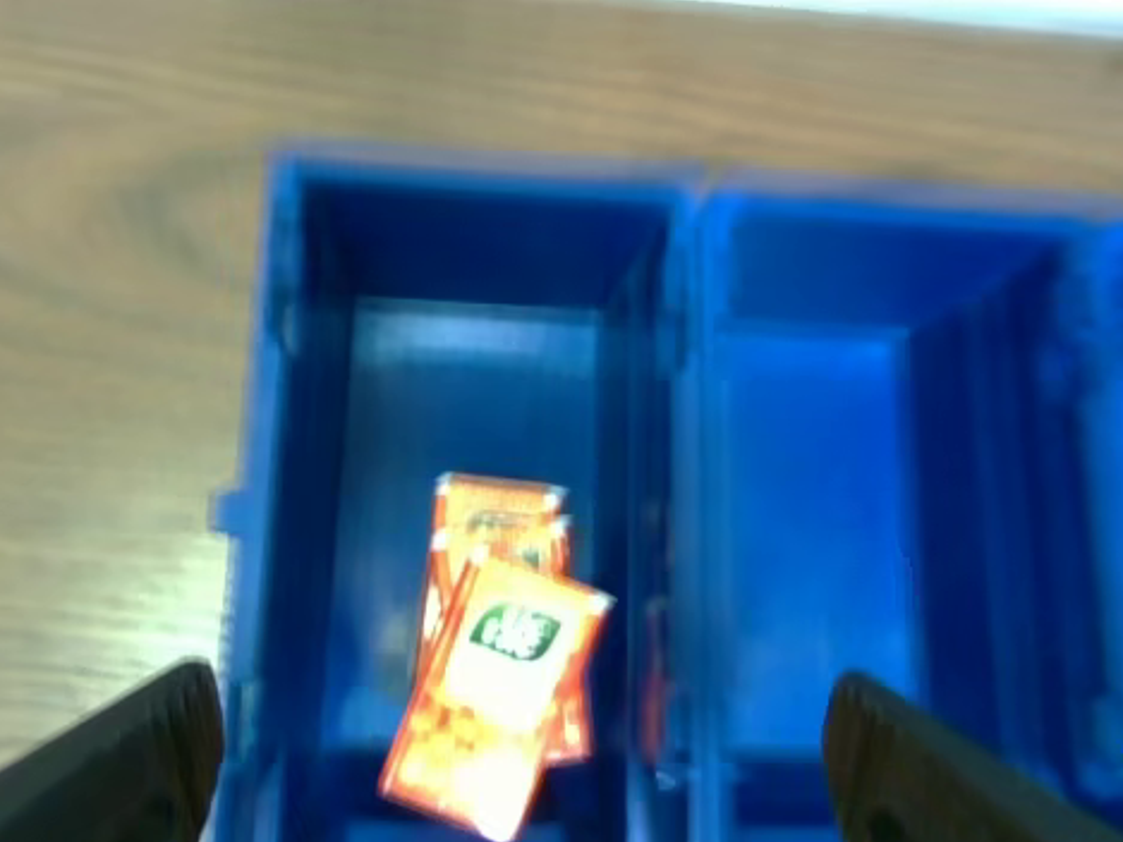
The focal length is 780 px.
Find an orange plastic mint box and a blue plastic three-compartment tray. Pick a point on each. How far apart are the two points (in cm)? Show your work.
Orange plastic mint box: at (513, 647), depth ≈ 18.4 cm
Blue plastic three-compartment tray: at (901, 417), depth ≈ 24.9 cm
Offset in the image plane ≈ 13.8 cm
Depth offset = 24.9 − 18.4 = 6.5 cm
Total distance = √(offset in the image plane² + depth offset²) = √(13.8² + 6.5²) = 15.3 cm
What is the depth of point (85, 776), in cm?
7.3
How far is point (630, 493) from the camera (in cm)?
19.7
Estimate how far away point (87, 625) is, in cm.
22.8
